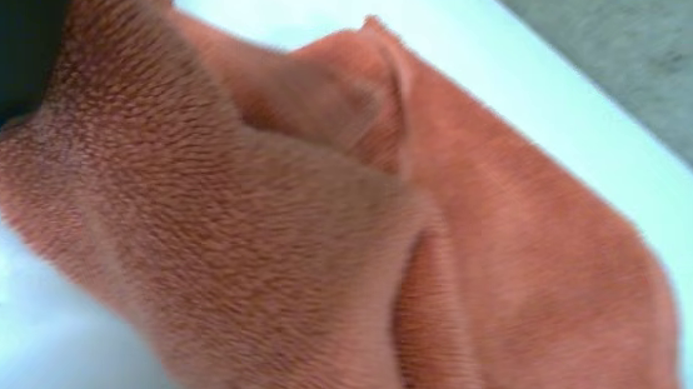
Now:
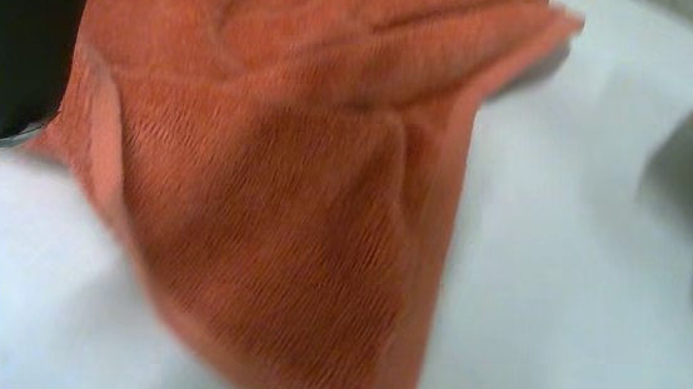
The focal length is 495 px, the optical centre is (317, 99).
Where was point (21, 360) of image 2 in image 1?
out of view
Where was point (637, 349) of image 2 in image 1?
out of view
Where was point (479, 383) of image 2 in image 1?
out of view
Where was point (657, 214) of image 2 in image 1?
out of view
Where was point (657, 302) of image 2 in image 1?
out of view
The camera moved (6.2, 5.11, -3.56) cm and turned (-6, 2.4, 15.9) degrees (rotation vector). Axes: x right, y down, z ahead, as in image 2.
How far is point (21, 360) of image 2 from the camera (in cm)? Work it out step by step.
In image 1: out of view, so can't triangulate
Depth ≈ 14.5 cm
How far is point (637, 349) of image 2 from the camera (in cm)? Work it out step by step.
In image 1: out of view, so can't triangulate
Depth ≈ 20.9 cm
